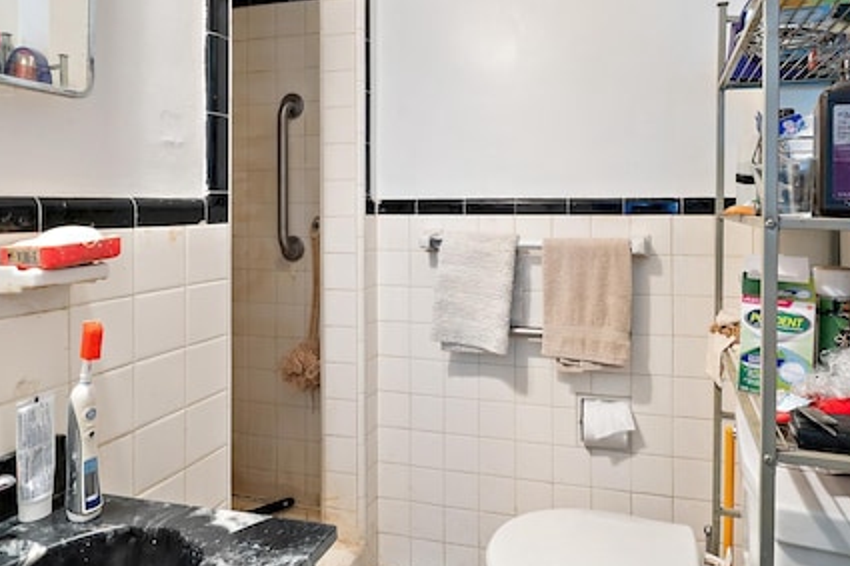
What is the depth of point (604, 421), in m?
1.633
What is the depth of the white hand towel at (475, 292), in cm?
170.7
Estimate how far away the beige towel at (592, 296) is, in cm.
162.3
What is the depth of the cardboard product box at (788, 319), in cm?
90.1
